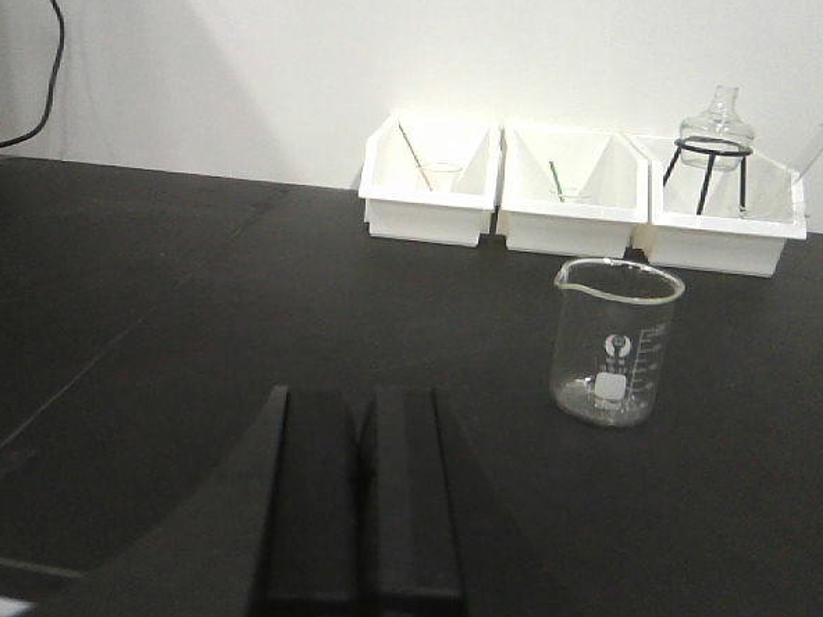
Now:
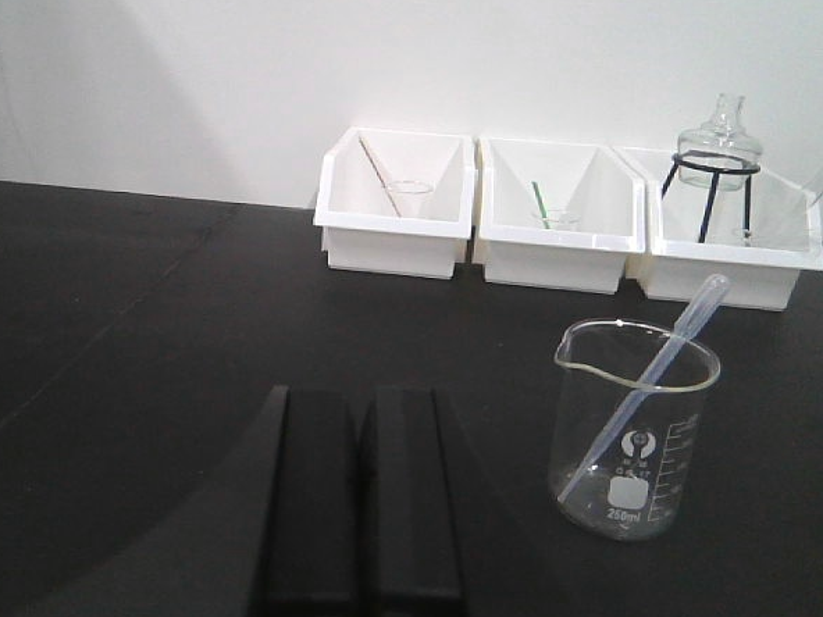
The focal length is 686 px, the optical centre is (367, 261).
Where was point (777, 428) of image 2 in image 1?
[747, 359]
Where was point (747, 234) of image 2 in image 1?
[742, 209]
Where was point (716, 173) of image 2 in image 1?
[713, 154]
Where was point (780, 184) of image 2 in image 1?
[770, 164]
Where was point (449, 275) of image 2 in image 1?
[475, 244]
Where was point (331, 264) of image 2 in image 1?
[372, 233]
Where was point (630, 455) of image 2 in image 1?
[611, 354]
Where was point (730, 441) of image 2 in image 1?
[705, 366]
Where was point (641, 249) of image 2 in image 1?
[643, 219]
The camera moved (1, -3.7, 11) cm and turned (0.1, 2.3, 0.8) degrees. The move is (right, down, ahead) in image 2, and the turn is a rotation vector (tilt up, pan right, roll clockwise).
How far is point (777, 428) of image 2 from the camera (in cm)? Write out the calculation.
Same point in image 1: (747, 359)
Lens distortion: small
With the camera's turn undone = (747, 359) rotated by (-0.1, -2.3, -0.8) degrees = (713, 353)
Parallax in y = 353 − 428 = -75 px
Pixels from centre = 353 − 261 = 92 px
Depth = (focal length × move down − pixels from centre × move ahead) ÷ parallax = (686 × (-3.7) − 92 × 11) ÷ (-75) = (-2538.2 − 1012) ÷ (-75) = -3550.2 ÷ (-75) = 47.3 cm
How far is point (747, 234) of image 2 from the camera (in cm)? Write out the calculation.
Same point in image 1: (742, 209)
Lens distortion: small
With the camera's turn undone = (742, 209) rotated by (-0.1, -2.3, -0.8) degrees = (706, 206)
Parallax in x = 706 − 747 = -41 px
Pixels from centre = 706 − 367 = 339 px
Depth = (focal length × move right − pixels from centre × move ahead) ÷ parallax = (686 × 1 − 339 × 11) ÷ (-41) = (686 − 3729) ÷ (-41) = -3043 ÷ (-41) = 74.2 cm
